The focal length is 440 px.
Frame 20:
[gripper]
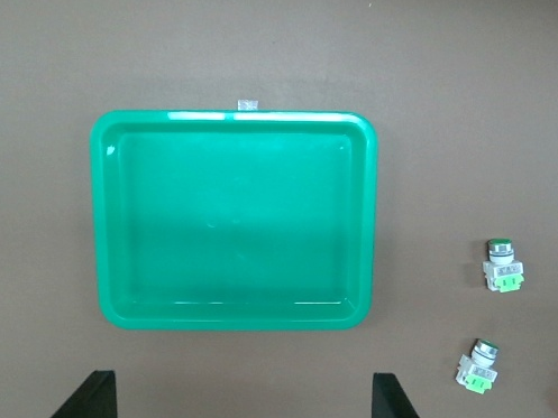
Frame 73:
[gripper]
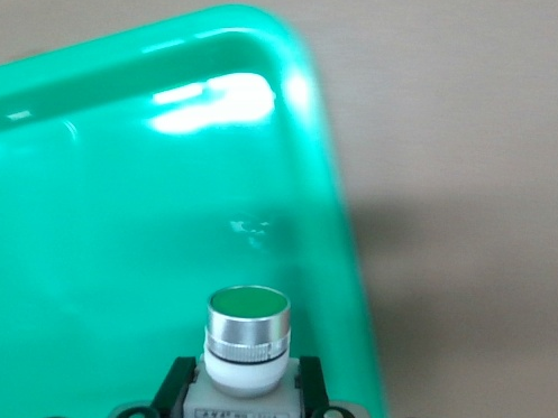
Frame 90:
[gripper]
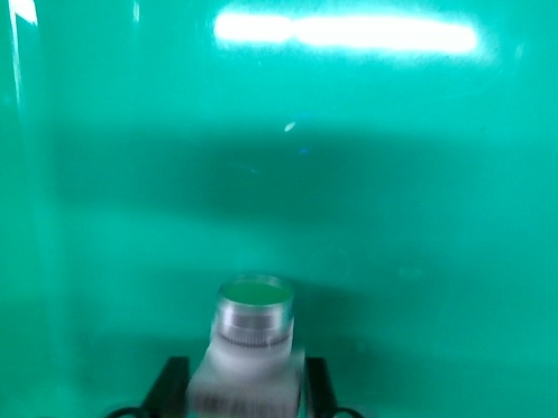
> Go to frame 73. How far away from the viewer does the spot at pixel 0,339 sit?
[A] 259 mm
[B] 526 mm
[A]
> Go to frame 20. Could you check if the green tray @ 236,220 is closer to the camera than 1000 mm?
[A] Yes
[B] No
[A]
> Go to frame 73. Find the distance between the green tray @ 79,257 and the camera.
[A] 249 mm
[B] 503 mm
[A]
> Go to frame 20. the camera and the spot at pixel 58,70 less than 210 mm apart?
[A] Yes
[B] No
[B]
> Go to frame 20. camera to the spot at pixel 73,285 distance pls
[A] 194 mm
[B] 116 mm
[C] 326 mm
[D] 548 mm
[D]
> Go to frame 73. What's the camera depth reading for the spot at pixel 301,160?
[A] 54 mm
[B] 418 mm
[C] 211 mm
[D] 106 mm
[C]
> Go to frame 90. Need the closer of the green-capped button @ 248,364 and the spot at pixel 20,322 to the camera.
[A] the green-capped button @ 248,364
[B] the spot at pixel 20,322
[A]
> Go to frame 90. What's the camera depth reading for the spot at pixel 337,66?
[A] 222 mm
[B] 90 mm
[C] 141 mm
[C]
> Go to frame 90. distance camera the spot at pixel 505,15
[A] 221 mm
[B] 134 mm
[B]
